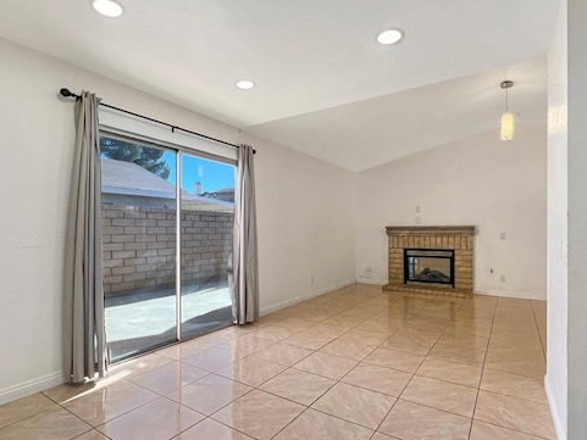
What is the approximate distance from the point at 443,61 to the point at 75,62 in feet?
9.05

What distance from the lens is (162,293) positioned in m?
3.39

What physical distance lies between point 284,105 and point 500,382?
3014 mm

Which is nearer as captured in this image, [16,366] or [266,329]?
[16,366]

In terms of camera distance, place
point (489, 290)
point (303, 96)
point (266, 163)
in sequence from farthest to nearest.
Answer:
point (489, 290), point (266, 163), point (303, 96)

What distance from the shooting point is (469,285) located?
18.4ft

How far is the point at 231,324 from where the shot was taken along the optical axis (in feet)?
13.2

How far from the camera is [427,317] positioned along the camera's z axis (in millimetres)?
4332

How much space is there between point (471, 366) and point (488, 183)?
3732 millimetres

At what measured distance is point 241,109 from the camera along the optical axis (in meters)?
3.42

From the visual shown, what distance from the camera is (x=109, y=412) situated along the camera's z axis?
2.18 meters

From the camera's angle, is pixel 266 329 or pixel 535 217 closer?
pixel 266 329

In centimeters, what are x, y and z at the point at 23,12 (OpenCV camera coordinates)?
(-156, -120, 195)

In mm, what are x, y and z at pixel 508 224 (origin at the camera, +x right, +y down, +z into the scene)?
(3504, 78, 5361)

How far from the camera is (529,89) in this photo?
3712mm

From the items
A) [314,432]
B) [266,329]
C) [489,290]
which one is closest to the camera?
[314,432]

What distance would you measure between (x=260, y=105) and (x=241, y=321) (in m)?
2.46

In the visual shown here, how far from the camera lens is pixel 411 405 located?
2212 mm

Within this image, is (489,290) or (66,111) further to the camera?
(489,290)

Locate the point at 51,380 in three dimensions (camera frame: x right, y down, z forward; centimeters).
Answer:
(-176, 118, 247)

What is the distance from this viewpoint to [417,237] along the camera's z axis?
6082 millimetres

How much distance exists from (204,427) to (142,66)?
2548 millimetres

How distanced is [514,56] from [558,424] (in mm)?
2399
